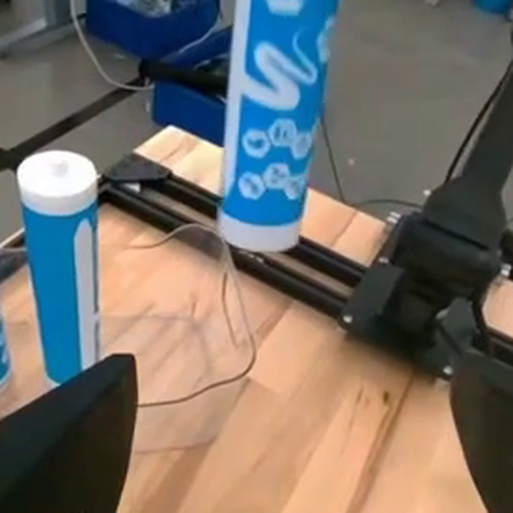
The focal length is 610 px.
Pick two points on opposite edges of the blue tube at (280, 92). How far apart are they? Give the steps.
Physical size ≈ 4.5 cm
Edges: (227, 88), (322, 96)
Size in pixels = √((322 - 227)² + (96 - 88)²) = 95 px
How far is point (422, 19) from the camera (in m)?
3.49
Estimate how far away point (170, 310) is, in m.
0.60
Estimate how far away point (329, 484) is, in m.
0.50
